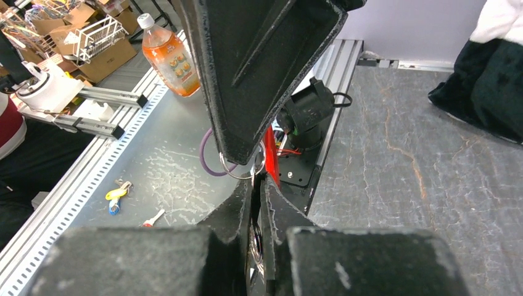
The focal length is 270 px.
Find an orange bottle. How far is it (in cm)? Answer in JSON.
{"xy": [166, 53], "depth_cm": 58.1}
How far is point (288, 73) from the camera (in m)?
0.122
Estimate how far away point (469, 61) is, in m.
0.429
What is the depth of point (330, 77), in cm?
60.5
